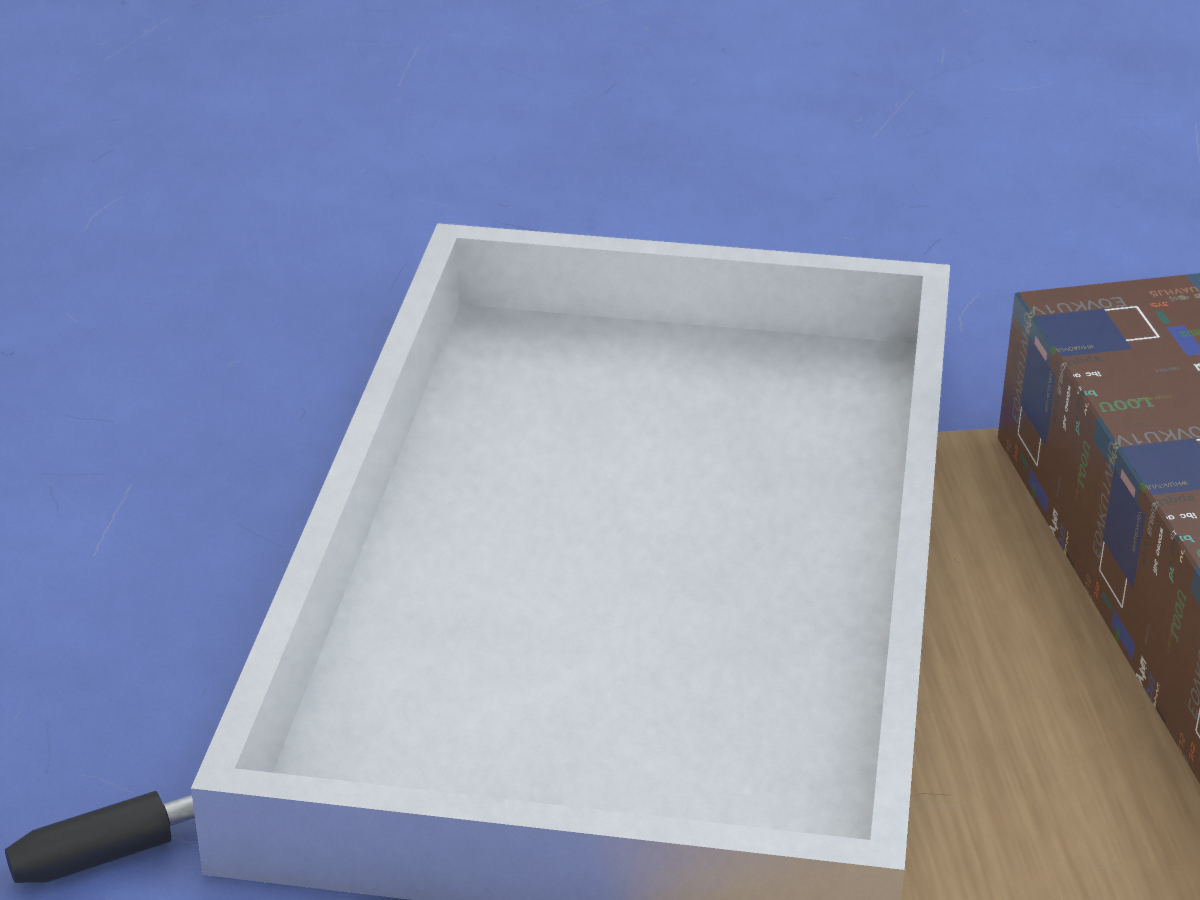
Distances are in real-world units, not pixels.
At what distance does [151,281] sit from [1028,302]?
0.934 ft

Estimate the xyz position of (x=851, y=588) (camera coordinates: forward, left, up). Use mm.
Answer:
(621, -67, -37)

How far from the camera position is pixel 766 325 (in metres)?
0.724

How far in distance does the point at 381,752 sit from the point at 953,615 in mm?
156

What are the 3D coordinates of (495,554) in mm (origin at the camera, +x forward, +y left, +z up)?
(633, 28, -28)

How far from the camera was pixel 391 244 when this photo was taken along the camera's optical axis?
776 mm

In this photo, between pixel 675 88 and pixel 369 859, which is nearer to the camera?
pixel 369 859

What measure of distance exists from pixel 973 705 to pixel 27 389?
0.990ft

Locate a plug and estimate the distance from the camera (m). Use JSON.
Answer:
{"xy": [96, 837], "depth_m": 0.536}

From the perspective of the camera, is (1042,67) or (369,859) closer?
(369,859)

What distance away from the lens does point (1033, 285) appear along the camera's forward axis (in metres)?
0.755

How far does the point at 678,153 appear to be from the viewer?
2.717 feet

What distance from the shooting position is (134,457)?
677 mm

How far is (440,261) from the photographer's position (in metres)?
0.712

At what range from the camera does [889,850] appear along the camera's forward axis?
50.8 cm

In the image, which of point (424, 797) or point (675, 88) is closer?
point (424, 797)

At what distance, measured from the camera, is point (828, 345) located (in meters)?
0.718

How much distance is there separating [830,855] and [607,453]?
0.629ft
